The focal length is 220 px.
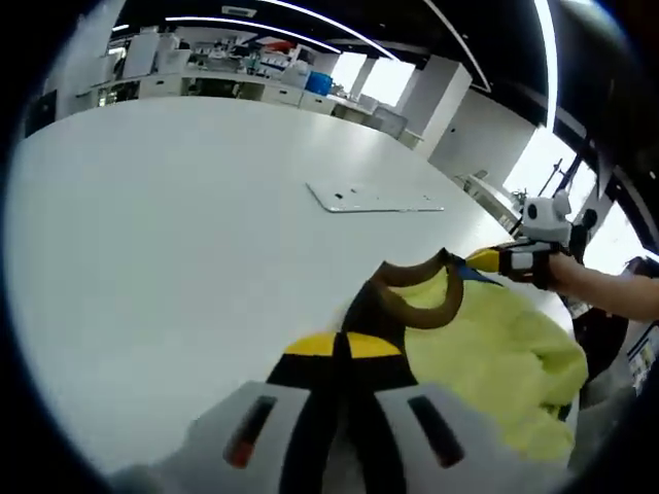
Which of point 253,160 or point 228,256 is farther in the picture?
point 253,160

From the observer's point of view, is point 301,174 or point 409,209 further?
point 409,209

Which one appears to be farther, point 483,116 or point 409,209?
point 483,116

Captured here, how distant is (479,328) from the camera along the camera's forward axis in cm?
16.5

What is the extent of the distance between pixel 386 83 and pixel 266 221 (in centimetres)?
593.8

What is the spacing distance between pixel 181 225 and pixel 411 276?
19.7 cm

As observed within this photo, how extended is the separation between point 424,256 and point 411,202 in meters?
0.142

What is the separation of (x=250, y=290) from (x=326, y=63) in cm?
794.1

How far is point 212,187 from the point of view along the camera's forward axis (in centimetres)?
18.0

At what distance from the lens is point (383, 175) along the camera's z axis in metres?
0.396

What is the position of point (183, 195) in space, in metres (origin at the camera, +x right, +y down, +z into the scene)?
(-0.140, -0.041, 0.156)

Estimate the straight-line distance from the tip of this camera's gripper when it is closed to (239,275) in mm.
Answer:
68

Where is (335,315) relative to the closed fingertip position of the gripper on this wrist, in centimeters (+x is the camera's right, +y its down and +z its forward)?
(0.0, -0.2, 1.2)

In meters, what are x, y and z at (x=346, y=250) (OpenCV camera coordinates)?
(0.006, 0.009, 0.190)

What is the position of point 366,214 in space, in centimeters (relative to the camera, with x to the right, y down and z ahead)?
(3.2, -3.1, 25.4)

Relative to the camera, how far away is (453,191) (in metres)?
0.607

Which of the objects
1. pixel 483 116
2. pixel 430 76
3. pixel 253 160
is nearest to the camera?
pixel 253 160

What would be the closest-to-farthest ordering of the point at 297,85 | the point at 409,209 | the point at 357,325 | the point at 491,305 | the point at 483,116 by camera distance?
the point at 357,325 < the point at 491,305 < the point at 409,209 < the point at 297,85 < the point at 483,116

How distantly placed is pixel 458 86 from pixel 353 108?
9.023 feet

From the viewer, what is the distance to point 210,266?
0.405 ft

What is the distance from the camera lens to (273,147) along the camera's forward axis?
303 mm

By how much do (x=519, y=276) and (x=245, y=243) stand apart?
0.328 meters

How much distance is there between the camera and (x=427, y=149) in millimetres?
3944

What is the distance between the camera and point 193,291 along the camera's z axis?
4.13 inches

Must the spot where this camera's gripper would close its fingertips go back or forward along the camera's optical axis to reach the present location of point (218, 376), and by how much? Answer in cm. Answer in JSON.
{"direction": "back", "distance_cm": 4.5}

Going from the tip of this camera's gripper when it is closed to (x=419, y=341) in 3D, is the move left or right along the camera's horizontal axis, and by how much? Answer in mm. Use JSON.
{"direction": "right", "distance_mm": 61}

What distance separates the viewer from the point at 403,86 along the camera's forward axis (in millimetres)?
4129
